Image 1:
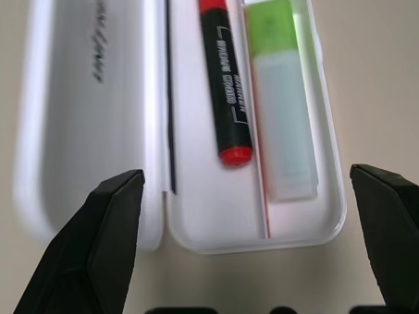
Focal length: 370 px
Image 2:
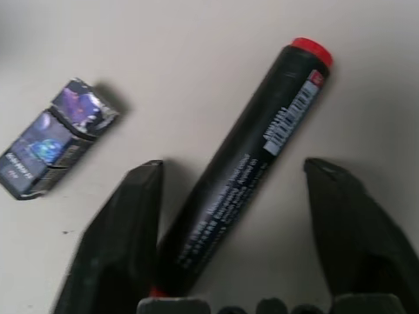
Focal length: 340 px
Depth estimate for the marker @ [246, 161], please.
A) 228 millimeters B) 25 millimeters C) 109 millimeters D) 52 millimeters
C
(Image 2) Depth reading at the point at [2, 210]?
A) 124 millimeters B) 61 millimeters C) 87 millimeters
A
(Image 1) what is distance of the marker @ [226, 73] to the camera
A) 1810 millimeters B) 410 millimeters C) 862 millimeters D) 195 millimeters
D
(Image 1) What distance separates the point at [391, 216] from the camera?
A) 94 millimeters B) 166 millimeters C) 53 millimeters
A
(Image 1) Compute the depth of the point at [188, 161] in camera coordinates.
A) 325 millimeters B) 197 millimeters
B
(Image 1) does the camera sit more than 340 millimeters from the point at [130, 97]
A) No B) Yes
A
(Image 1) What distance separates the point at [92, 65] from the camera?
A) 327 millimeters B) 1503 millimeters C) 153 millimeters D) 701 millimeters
C
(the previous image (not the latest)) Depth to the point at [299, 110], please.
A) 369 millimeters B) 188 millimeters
B
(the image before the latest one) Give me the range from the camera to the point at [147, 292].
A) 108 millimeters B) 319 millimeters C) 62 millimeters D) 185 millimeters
D
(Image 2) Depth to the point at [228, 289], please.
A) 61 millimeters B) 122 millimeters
B
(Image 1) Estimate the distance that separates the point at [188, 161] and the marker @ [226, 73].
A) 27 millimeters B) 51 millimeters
B
